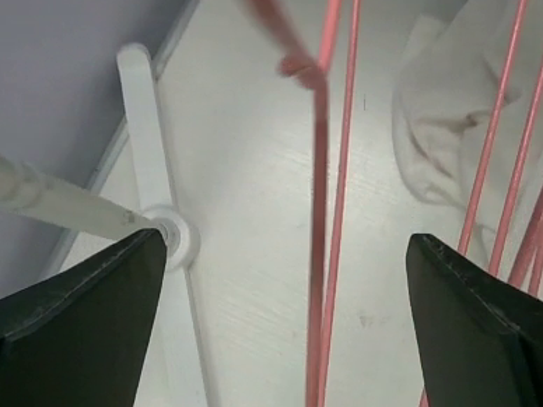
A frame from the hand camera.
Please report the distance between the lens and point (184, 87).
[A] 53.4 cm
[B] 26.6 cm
A
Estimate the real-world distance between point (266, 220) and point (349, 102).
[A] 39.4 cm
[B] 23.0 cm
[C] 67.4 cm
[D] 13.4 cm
D
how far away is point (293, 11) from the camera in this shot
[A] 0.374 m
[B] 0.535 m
B
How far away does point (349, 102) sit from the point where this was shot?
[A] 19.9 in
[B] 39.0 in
A
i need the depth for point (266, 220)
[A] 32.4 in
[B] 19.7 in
B
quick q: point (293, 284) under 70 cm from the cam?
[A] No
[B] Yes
B
